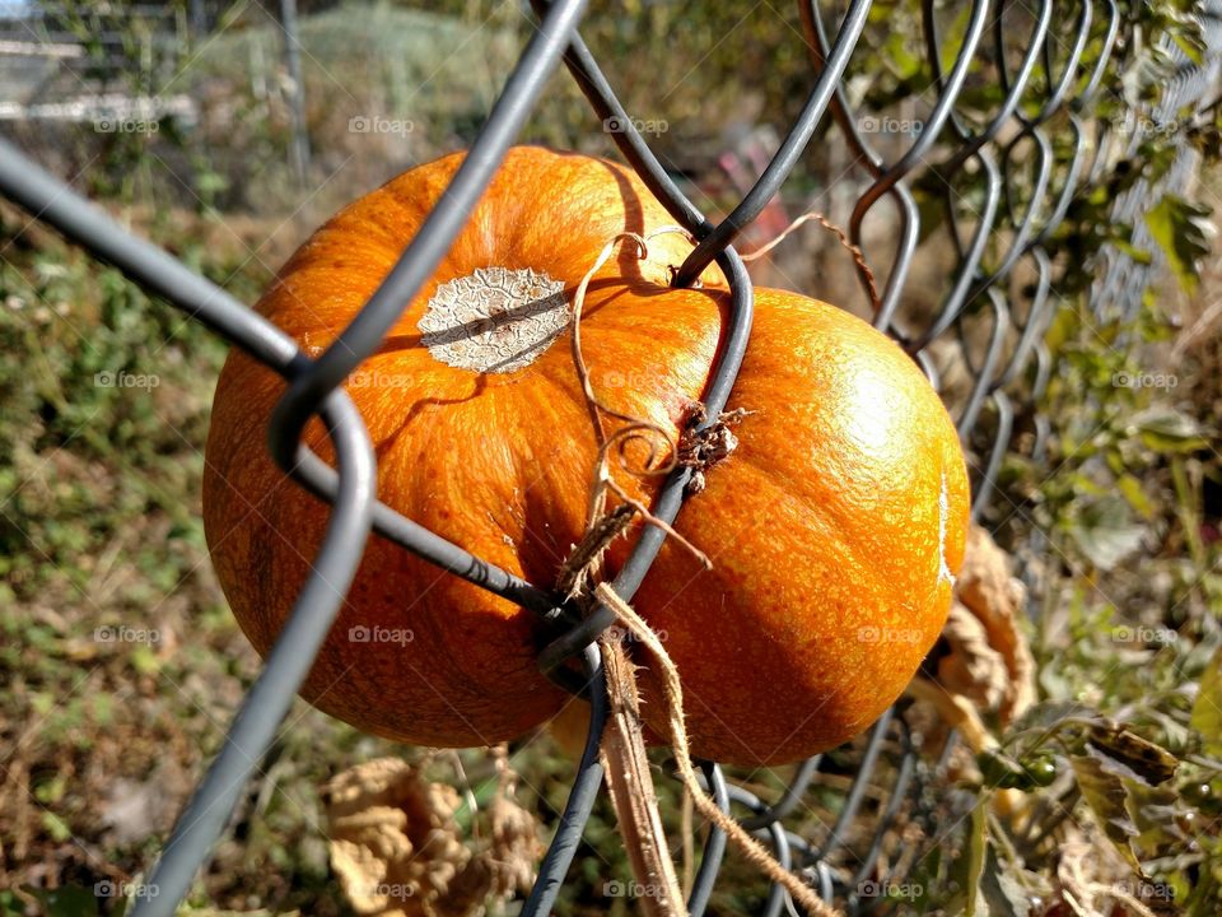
Estimate the distance that separates the pumpkin at (x=528, y=460) and the point at (x=784, y=735). Roughly is fine.
Answer: Around 2 inches
Estimate the distance that separates the point at (x=915, y=620) and the curled tendril at (x=630, y=422). Roughly is fine.
Answer: Around 2 inches
Checking: how far is the pumpkin at (x=528, y=460) from my camera right now? Roughly is fine.
Answer: Around 8 inches
Find the depth of the curled tendril at (x=630, y=422). Roughly is fine.
Answer: Around 7 inches
The point at (x=437, y=497) is how far from the camera? Roughly is fine.
Answer: Around 7 inches
